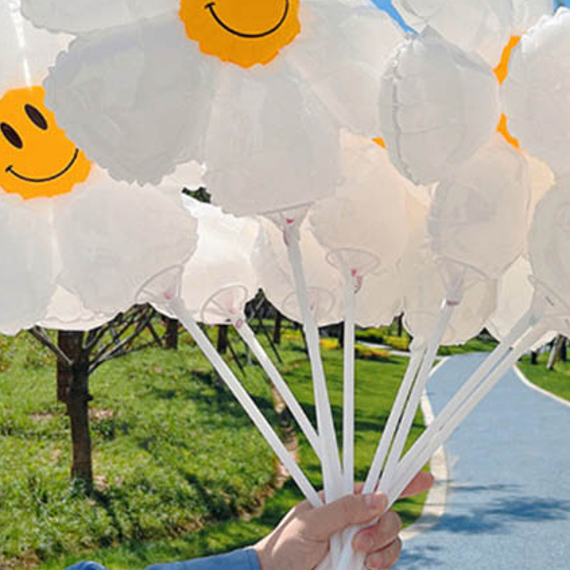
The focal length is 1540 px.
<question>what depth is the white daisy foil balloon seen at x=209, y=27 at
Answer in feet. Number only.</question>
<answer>5</answer>
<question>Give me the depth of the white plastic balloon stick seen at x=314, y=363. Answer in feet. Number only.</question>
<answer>5</answer>
